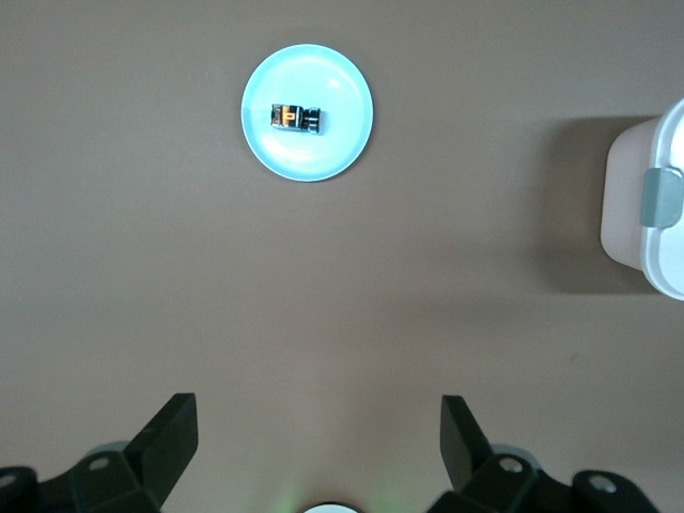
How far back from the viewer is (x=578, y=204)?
0.60 metres

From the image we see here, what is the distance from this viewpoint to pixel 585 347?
0.64m

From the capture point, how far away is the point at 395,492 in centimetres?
69.1

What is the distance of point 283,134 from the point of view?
1.943 feet

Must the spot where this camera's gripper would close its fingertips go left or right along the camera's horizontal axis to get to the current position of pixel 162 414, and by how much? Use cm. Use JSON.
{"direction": "left", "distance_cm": 4.8}

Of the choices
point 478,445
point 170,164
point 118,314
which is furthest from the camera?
point 118,314

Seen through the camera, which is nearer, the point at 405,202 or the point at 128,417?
the point at 405,202

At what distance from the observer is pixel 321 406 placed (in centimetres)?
66.9

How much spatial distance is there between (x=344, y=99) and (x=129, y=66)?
0.31m

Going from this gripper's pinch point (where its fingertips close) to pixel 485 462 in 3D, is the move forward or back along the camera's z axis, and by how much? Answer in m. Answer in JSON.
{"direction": "back", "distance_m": 0.055}

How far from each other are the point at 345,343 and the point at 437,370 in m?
0.15

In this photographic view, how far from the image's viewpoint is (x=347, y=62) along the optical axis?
565 millimetres

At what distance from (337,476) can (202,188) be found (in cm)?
51.4

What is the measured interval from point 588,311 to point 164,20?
75.4cm

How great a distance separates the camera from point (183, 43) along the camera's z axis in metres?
0.58

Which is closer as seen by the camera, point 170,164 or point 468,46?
point 468,46

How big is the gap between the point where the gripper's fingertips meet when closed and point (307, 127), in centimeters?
47.8

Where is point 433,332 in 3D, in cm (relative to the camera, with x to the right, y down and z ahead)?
(13.6, 11.1, 64.2)

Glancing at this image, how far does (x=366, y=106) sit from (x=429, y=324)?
1.100 feet

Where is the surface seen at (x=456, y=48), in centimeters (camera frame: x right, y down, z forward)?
(15.5, -29.6, 57.2)

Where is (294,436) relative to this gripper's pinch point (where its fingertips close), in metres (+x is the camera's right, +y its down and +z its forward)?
(-0.074, 0.227, 0.515)

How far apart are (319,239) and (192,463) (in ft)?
1.44

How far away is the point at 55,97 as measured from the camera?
600 mm

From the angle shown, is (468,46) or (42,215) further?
(42,215)

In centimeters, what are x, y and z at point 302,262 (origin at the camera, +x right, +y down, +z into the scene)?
(-6.4, 0.2, 63.0)

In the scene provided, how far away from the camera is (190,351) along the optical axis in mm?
660

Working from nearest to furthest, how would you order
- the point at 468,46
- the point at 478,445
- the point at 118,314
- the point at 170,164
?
the point at 478,445
the point at 468,46
the point at 170,164
the point at 118,314
